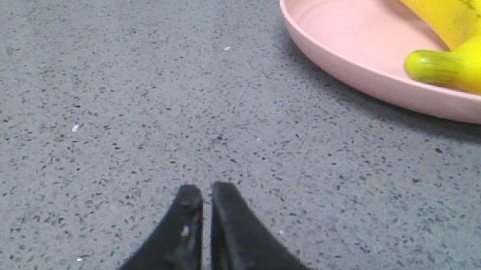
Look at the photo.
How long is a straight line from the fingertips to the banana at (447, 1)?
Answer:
about 0.248m
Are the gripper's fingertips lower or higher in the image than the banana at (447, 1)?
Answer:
lower
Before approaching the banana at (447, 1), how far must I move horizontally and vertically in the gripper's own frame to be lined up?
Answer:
right 0.154m / up 0.036m
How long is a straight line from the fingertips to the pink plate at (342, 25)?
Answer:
about 0.252m
